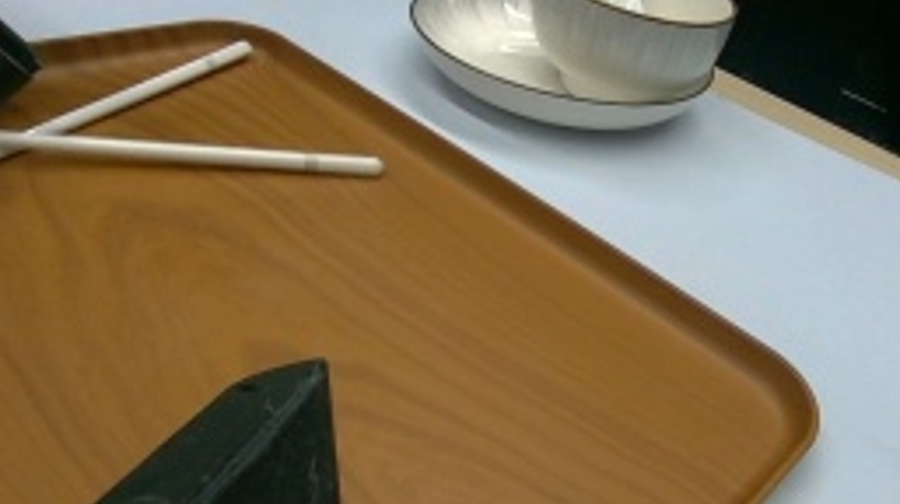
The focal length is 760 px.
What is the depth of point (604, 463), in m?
0.242
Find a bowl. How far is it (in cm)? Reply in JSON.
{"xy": [632, 54], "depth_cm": 38.2}
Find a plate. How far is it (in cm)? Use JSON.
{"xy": [471, 12], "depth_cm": 47.3}
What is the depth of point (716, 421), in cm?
26.6
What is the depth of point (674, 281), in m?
0.329
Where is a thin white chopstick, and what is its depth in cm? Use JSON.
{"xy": [166, 82], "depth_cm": 35.4}
